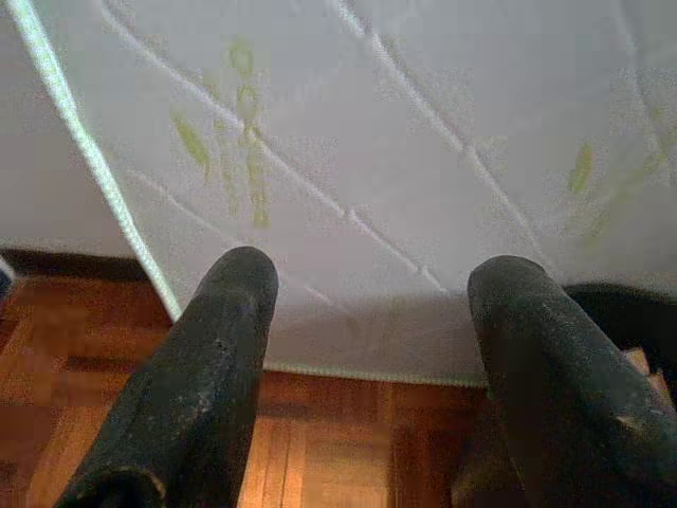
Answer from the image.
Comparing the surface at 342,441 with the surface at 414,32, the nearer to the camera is the surface at 414,32.
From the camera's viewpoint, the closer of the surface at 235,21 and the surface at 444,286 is the surface at 235,21.
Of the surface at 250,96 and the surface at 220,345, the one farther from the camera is the surface at 250,96.
